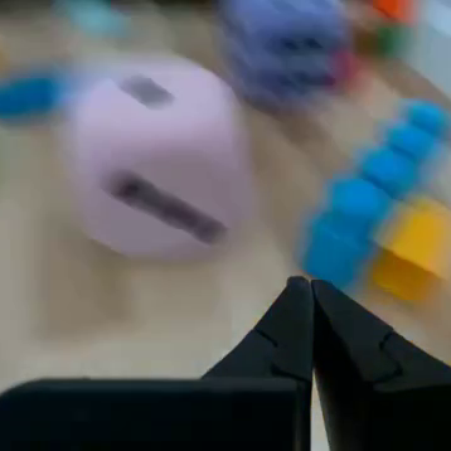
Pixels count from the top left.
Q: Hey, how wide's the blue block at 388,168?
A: 1.2 in
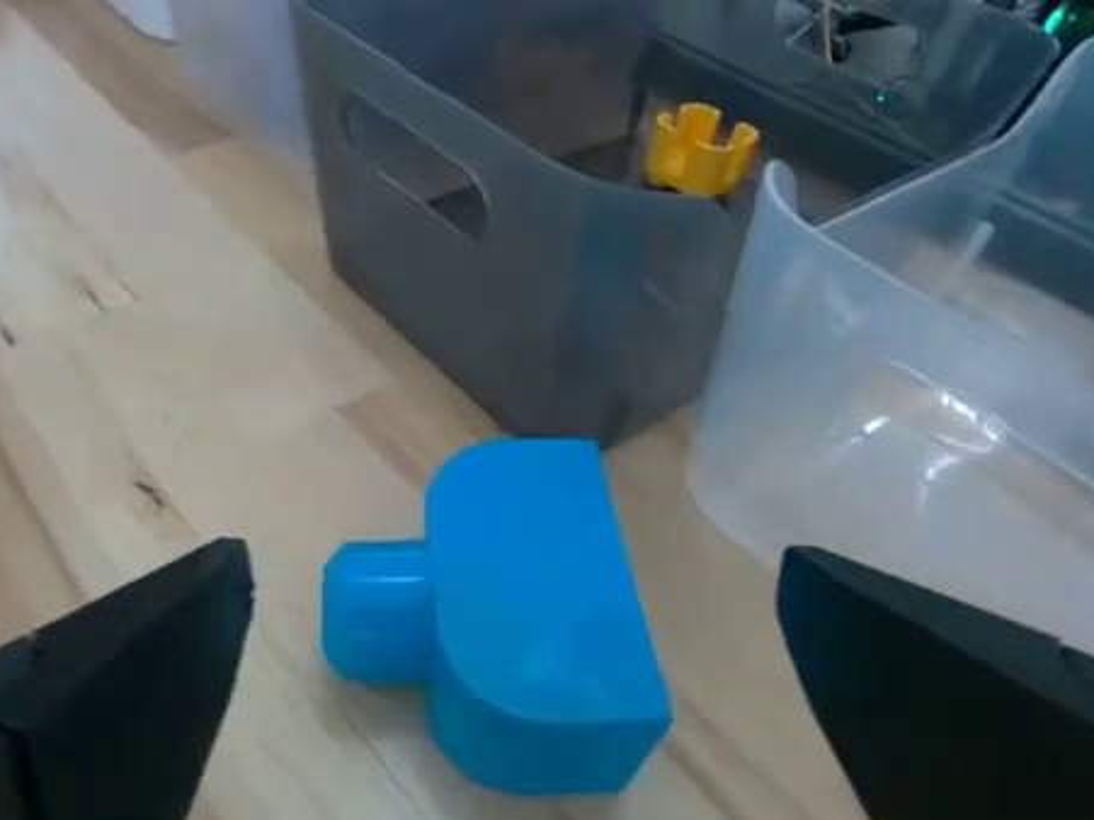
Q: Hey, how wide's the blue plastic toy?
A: 2.2 in
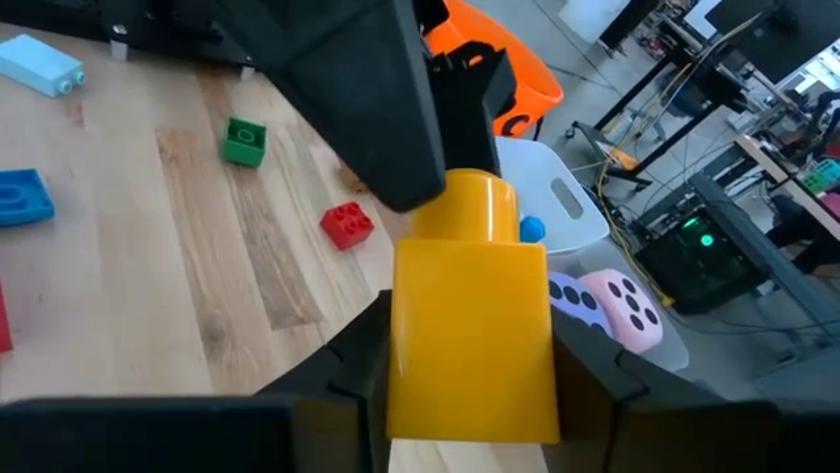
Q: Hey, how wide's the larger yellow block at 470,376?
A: 1.2 in
